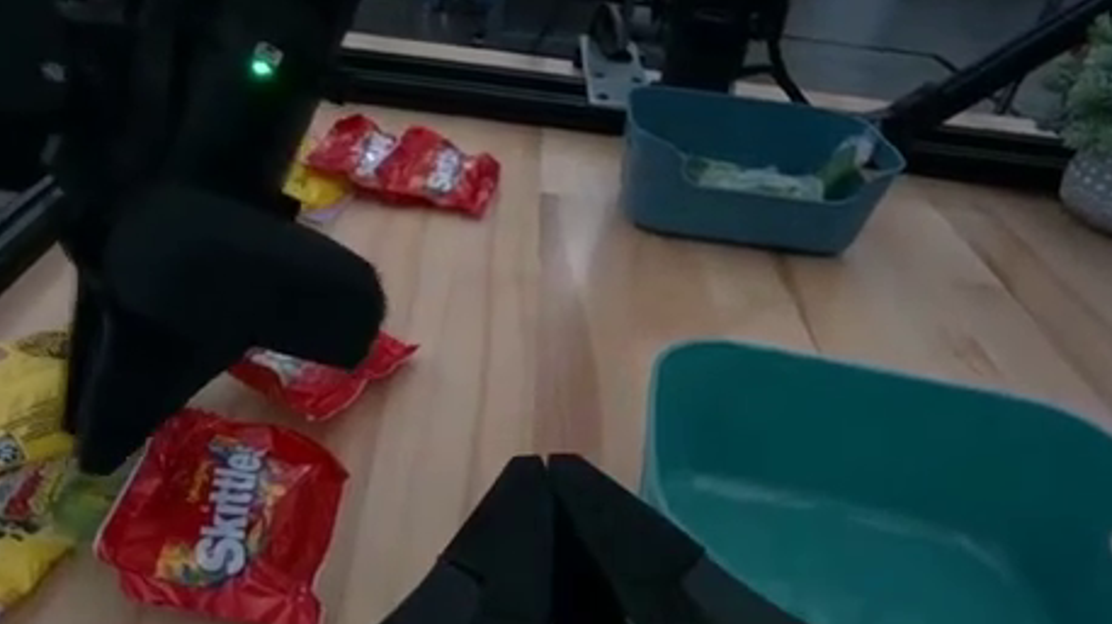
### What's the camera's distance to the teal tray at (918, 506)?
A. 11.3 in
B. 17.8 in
A

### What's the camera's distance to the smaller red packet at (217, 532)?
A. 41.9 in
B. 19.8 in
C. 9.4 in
C

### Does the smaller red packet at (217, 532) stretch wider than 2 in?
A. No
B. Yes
B

